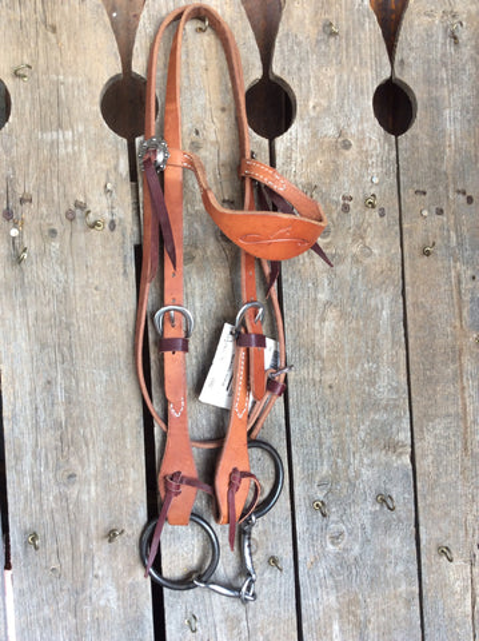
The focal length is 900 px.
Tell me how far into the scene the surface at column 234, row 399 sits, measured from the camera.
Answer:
Roughly 0.902m from the viewpoint.
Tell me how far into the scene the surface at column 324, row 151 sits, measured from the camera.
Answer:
Roughly 0.946m from the viewpoint.
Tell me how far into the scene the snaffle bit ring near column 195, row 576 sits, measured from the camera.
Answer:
Roughly 0.920m from the viewpoint.
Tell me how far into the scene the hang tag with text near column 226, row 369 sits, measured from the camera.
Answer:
Roughly 0.917m from the viewpoint.
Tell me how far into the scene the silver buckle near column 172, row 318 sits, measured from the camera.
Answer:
Roughly 0.899m from the viewpoint.
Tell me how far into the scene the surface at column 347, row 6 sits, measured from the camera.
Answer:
Roughly 0.950m from the viewpoint.
